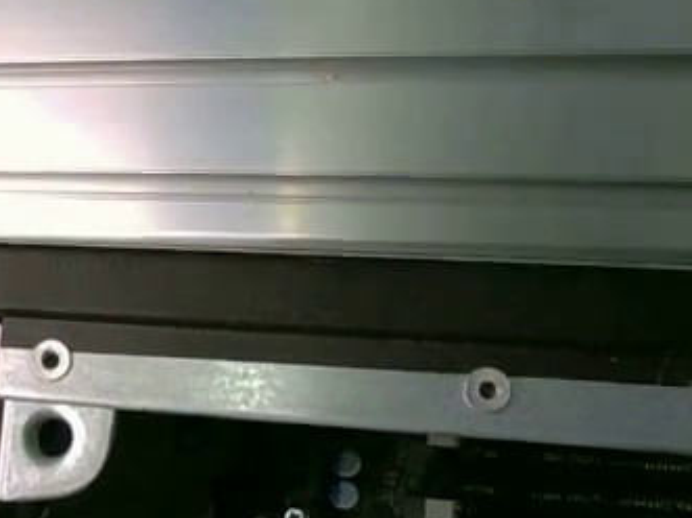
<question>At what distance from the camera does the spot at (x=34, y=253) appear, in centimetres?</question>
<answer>9.5 cm</answer>
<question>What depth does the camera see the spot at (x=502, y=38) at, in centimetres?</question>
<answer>26.1 cm</answer>
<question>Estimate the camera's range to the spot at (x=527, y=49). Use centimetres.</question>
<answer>26.0 cm</answer>
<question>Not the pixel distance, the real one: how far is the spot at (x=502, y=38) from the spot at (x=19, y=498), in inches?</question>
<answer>8.3 in</answer>
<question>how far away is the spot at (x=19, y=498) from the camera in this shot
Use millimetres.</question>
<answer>93 mm</answer>
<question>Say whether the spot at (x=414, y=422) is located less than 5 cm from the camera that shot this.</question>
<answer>Nope</answer>
